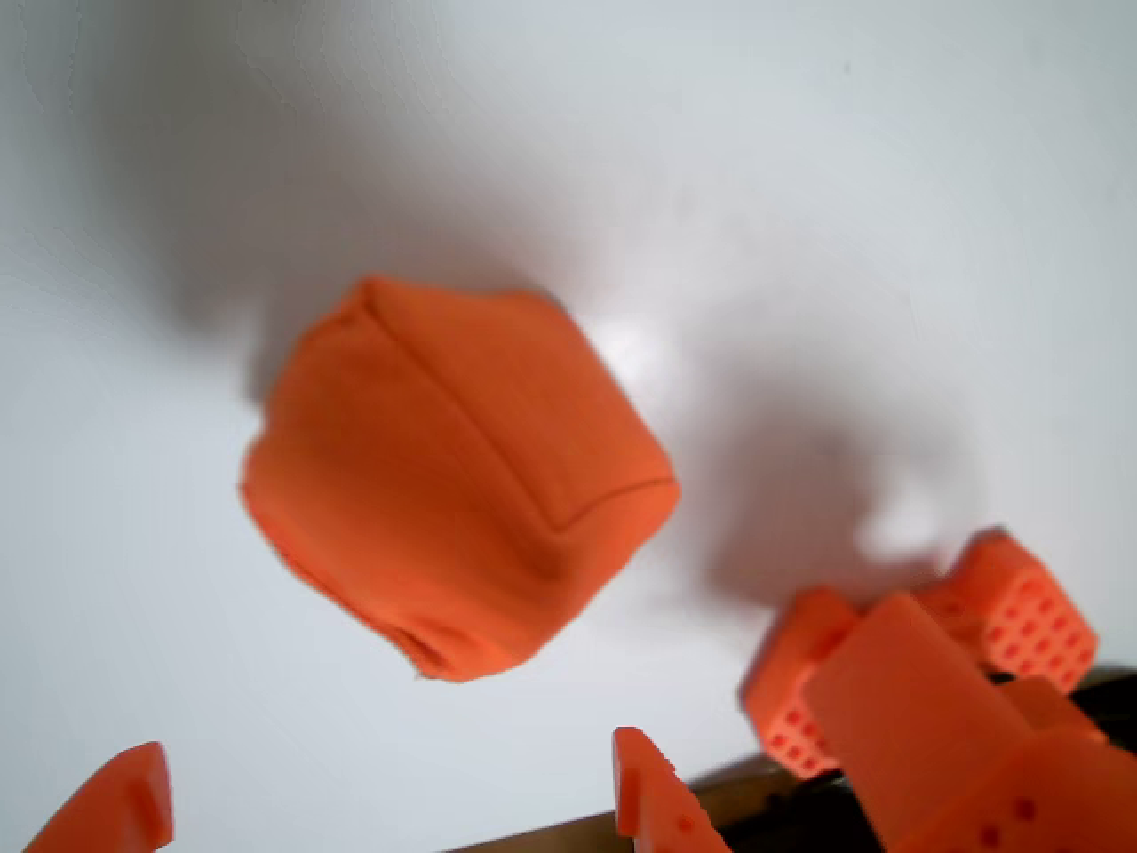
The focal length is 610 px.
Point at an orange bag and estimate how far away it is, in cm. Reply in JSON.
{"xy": [455, 471], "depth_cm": 9.7}
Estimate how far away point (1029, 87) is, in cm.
13.1
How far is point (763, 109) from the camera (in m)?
0.128
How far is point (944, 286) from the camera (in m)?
0.147
